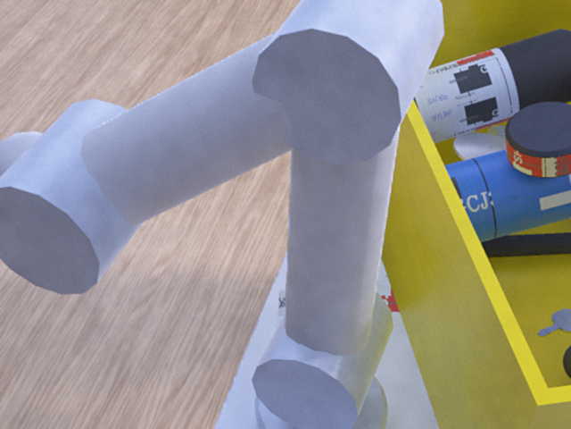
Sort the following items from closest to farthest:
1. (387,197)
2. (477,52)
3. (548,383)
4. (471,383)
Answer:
(387,197) < (471,383) < (548,383) < (477,52)

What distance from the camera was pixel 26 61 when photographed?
8.508 feet

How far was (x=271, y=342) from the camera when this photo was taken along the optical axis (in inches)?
29.15

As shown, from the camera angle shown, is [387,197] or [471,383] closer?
[387,197]

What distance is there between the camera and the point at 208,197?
7.080 ft

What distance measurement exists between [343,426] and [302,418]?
3.9 cm

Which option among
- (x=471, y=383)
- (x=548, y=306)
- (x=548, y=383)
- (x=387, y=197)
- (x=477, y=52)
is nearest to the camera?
(x=387, y=197)

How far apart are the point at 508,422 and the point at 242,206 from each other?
1518 mm

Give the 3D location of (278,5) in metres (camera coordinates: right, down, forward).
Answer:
(-0.022, -0.681, 2.854)

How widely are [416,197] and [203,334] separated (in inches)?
42.62

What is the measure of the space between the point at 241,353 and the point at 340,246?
1.218m

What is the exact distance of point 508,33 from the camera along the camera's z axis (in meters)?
1.099

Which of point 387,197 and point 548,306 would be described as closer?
point 387,197

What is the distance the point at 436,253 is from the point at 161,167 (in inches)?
12.55

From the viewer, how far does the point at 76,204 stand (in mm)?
555

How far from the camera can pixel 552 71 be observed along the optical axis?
1.014m

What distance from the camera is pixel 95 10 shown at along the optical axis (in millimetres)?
2816

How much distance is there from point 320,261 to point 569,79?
0.524m

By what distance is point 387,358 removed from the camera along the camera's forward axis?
89.6 cm

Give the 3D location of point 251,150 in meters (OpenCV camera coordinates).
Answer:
(-0.022, -0.041, 0.557)

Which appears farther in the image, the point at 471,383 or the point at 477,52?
the point at 477,52

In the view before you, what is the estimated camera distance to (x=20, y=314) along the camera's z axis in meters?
1.875

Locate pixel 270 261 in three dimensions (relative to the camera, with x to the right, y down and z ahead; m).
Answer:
(-0.034, 0.107, 2.001)
